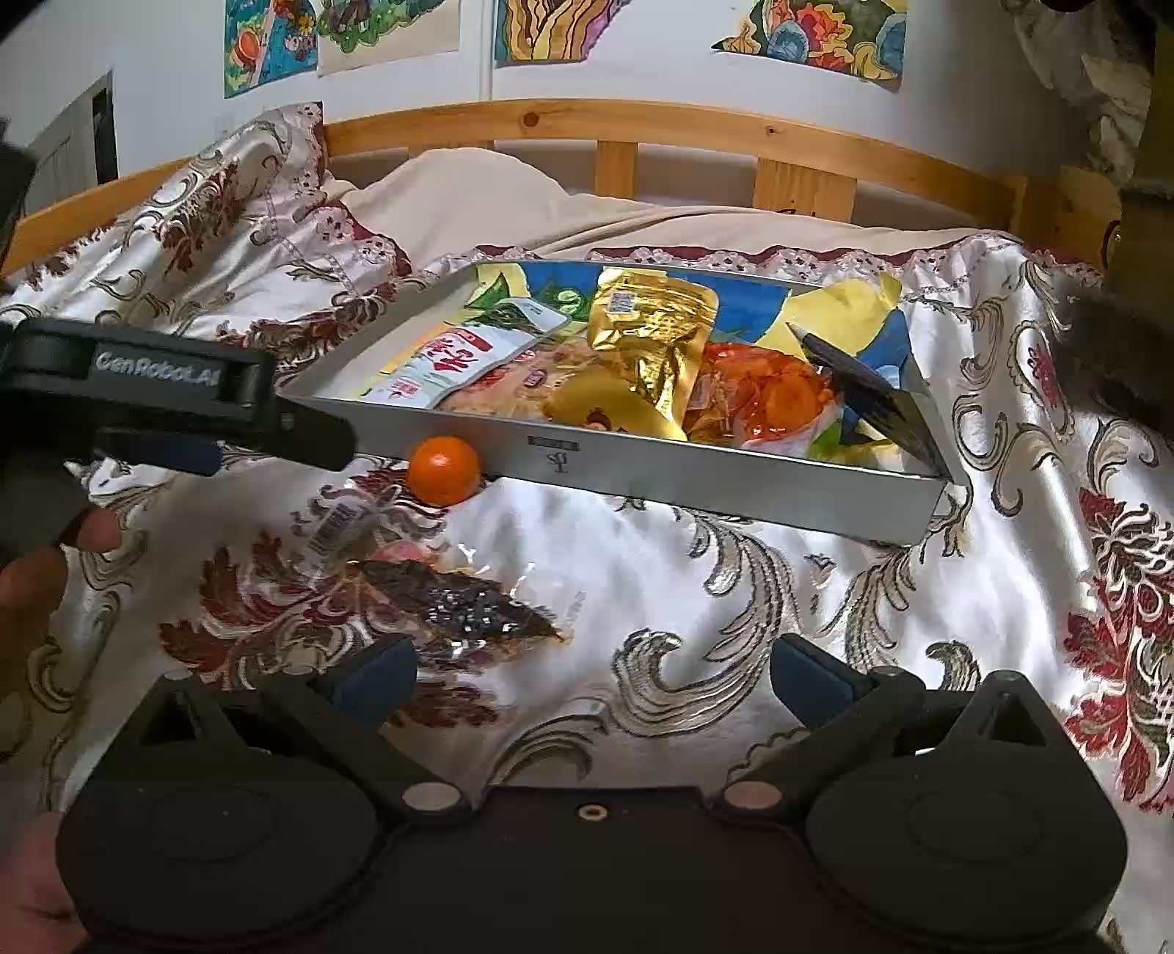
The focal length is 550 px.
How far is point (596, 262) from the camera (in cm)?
42.8
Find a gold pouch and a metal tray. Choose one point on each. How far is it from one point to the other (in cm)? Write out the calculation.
Gold pouch: at (654, 331), depth ~ 25.2 cm
Metal tray: at (705, 478), depth ~ 21.9 cm
Difference in the image plane ~ 7.4 cm
Depth difference = 25.2 - 21.9 = 3.3 cm
Distance = sqrt(difference in the image plane**2 + depth difference**2) = sqrt(7.4**2 + 3.3**2) = 8.1 cm
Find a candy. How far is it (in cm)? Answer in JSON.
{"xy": [471, 605], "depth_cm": 20.4}
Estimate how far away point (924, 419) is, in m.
0.173
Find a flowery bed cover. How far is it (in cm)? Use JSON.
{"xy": [734, 588], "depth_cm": 20.1}
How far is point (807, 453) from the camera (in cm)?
21.9
